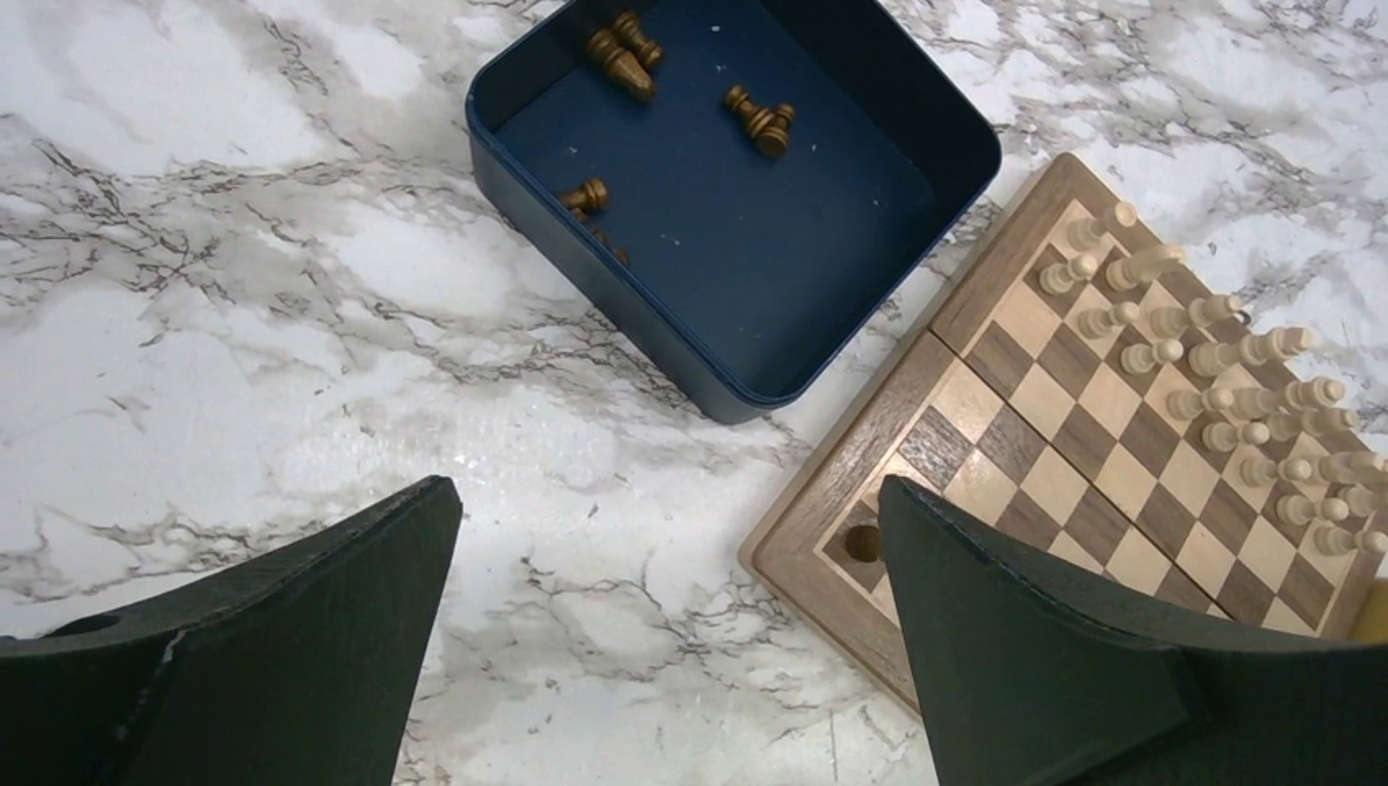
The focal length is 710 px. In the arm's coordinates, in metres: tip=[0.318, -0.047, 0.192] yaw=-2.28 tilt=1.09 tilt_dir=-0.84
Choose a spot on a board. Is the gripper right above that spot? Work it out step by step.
Board: pixel (1004, 413)
Where the gripper would land: (585, 522)
Gap right in the picture: about 0.201 m
Gap up in the picture: about 0.053 m
Picture right, in the arm's axes = (cos(yaw), sin(yaw)) = (cos(-2.28), sin(-2.28)) = (-0.651, -0.759)
Picture up, in the arm's axes = (-sin(yaw), cos(yaw)) = (0.759, -0.651)
Move = gap right * picture right + gap up * picture up = 0.201 * (-0.651, -0.759) + 0.053 * (0.759, -0.651) = (-0.091, -0.187) m
New position = tip + move = (0.318, -0.047) + (-0.091, -0.187) = (0.227, -0.234) m
Distance to move = sqrt((-0.091)^2 + (-0.187)^2) = 0.208 m
Lined up (within 0.02 m)? 0.208 >= 0.02, so no
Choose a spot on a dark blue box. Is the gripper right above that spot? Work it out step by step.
Dark blue box: pixel (773, 246)
Where the gripper would land: (585, 522)
Gap right in the picture: about 0.089 m
Gap up in the picture: about 0.139 m
Picture right, in the arm's axes = (cos(yaw), sin(yaw)) = (cos(-2.28), sin(-2.28)) = (-0.651, -0.759)
Picture up, in the arm's axes = (-sin(yaw), cos(yaw)) = (0.759, -0.651)
Move = gap right * picture right + gap up * picture up = 0.089 * (-0.651, -0.759) + 0.139 * (0.759, -0.651) = (0.048, -0.158) m
New position = tip + move = (0.318, -0.047) + (0.048, -0.158) = (0.366, -0.205) m
Distance to move = sqrt(0.048^2 + (-0.158)^2) = 0.165 m
Lined up (within 0.02 m)? 0.165 >= 0.02, so no
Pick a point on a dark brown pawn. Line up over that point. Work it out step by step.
Dark brown pawn: pixel (629, 31)
Where the gripper would land: (585, 522)
Gap right in the picture: about 0.011 m
Gap up in the picture: about 0.234 m
Picture right, in the arm's axes = (cos(yaw), sin(yaw)) = (cos(-2.28), sin(-2.28)) = (-0.651, -0.759)
Picture up, in the arm's axes = (-sin(yaw), cos(yaw)) = (0.759, -0.651)
Move = gap right * picture right + gap up * picture up = 0.011 * (-0.651, -0.759) + 0.234 * (0.759, -0.651) = (0.170, -0.161) m
New position = tip + move = (0.318, -0.047) + (0.170, -0.161) = (0.488, -0.208) m
Distance to move = sqrt(0.170^2 + (-0.161)^2) = 0.234 m
Lined up to begin with (within 0.02 m)? 0.234 >= 0.02, so no
